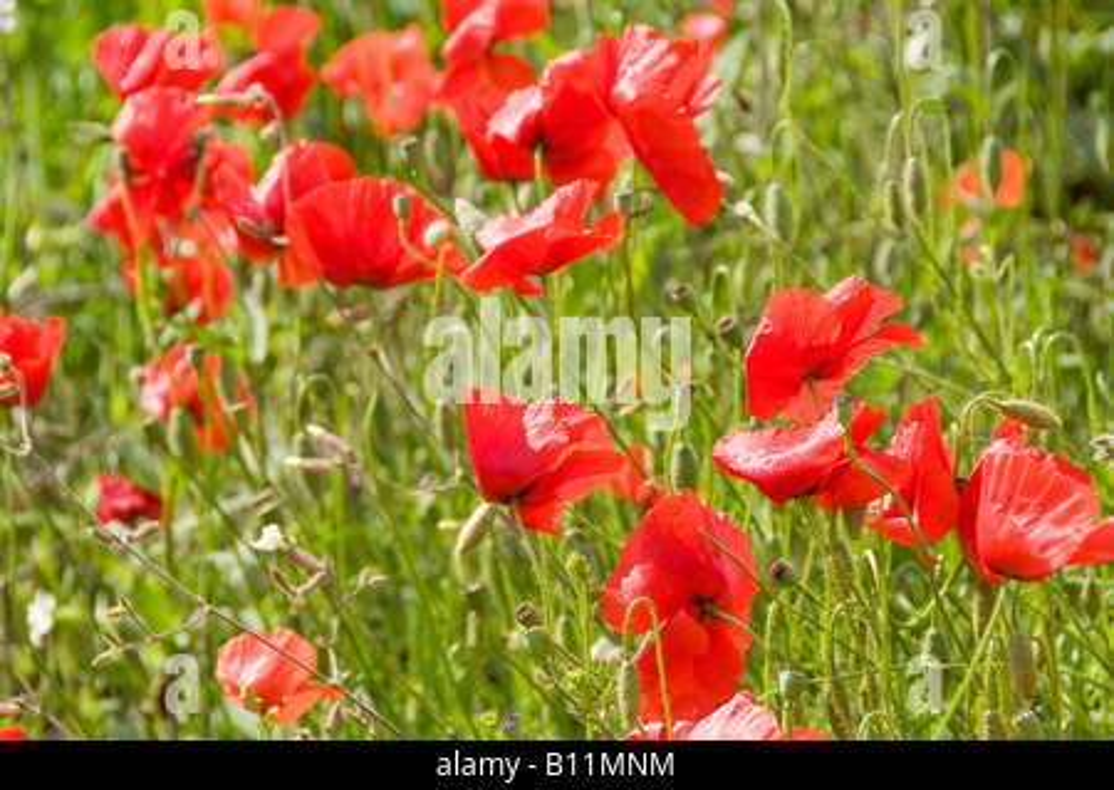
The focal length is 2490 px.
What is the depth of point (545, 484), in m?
0.773
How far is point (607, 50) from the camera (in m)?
0.896
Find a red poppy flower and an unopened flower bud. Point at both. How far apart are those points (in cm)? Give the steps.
Red poppy flower: at (684, 605), depth ≈ 76.4 cm
Unopened flower bud: at (1023, 664), depth ≈ 70.0 cm
Difference in the image plane ≈ 9.3 cm
Depth difference = 76.4 - 70.0 = 6.4 cm
Total distance = √(difference in the image plane² + depth difference²) = √(9.3² + 6.4²) = 11.3 cm
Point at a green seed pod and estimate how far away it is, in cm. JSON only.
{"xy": [630, 694], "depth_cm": 71.4}
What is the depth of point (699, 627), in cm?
75.3
